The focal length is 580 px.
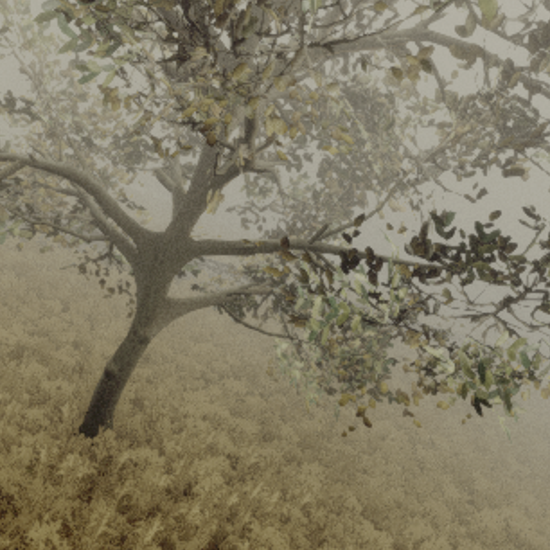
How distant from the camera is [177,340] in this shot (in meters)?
15.9

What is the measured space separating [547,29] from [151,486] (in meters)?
7.73

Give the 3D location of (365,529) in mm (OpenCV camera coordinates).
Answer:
(1661, 4698, 10082)

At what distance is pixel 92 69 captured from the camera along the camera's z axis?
5.30m

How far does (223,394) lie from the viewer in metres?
13.8

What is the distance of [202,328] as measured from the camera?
1792cm

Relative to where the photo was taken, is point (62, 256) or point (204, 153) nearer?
point (204, 153)

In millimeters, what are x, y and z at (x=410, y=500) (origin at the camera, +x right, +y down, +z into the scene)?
(2953, 4959, 12067)

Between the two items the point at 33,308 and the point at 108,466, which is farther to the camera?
the point at 33,308

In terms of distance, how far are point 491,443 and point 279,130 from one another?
17913mm

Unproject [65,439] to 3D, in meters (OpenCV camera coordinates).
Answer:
(-3.18, 2.52, 8.42)

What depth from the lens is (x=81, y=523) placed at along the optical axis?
6907 millimetres

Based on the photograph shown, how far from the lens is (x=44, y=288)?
50.8 feet

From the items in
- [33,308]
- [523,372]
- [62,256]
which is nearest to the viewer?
[523,372]

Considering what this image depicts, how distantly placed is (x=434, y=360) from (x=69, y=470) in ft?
16.9

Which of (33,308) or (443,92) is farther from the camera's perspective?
(33,308)

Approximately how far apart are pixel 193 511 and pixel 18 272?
1097 centimetres

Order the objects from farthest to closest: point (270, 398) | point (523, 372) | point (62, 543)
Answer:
point (270, 398) > point (62, 543) > point (523, 372)

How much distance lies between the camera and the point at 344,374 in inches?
254

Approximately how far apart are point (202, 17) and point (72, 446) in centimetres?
632

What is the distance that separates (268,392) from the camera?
15.5 m

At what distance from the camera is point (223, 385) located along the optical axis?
15.1m

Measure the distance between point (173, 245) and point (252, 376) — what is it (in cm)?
696
